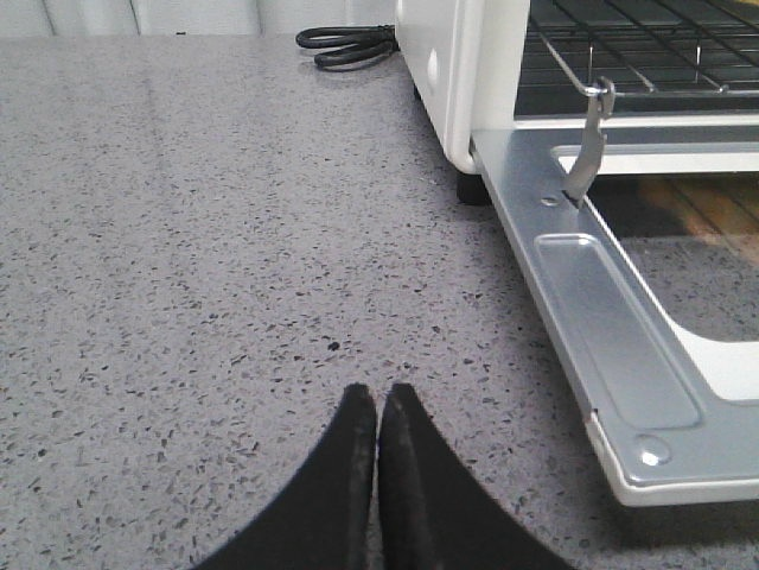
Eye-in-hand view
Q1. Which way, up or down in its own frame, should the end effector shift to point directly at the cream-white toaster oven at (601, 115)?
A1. up

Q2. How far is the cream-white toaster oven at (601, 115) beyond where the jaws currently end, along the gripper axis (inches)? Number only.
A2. 3.5

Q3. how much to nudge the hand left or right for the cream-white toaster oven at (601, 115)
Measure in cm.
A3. right 7.0

